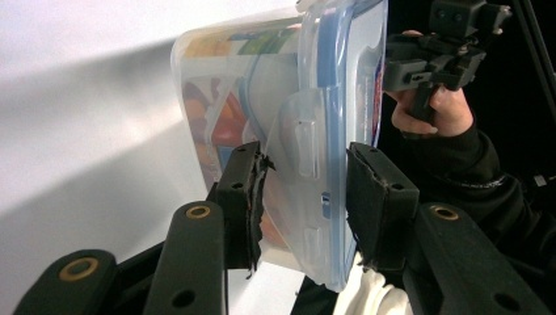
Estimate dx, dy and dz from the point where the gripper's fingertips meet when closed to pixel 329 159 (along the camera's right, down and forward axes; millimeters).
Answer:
(8, -7, -18)

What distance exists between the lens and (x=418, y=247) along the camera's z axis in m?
0.069

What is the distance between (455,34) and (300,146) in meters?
0.278

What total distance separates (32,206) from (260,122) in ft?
0.285

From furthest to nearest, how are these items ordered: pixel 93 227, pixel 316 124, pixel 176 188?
pixel 176 188, pixel 93 227, pixel 316 124

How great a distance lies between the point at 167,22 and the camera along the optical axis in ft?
0.600

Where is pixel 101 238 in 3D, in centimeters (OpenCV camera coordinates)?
(-7.1, 3.2, 11.4)

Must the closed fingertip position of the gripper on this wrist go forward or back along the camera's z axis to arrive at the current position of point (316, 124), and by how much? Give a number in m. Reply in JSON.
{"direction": "back", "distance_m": 0.021}

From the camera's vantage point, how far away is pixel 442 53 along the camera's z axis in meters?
0.274

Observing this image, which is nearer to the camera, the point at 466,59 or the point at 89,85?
the point at 89,85

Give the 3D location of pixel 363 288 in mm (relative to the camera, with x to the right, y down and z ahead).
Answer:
(87, 132, 288)

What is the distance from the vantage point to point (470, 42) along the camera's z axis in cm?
28.2

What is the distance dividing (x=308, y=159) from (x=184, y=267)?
0.057 m

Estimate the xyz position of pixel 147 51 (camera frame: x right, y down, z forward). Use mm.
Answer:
(-75, -61, 163)

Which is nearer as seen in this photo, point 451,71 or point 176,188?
point 176,188

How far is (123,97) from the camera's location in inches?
5.59

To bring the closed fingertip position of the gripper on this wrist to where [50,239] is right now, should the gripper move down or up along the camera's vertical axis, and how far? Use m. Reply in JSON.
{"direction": "down", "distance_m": 0.022}

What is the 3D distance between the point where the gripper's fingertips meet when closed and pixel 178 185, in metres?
0.071

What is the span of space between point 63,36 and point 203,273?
13.8cm

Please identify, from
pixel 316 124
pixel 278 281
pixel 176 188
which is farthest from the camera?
pixel 278 281

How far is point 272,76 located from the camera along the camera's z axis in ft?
0.321

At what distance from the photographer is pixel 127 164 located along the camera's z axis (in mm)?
132

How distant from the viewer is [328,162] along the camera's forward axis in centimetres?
9.6

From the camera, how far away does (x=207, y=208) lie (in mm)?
72

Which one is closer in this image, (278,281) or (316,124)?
(316,124)

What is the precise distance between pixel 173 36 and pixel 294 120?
131 mm

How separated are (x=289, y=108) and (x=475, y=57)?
251mm
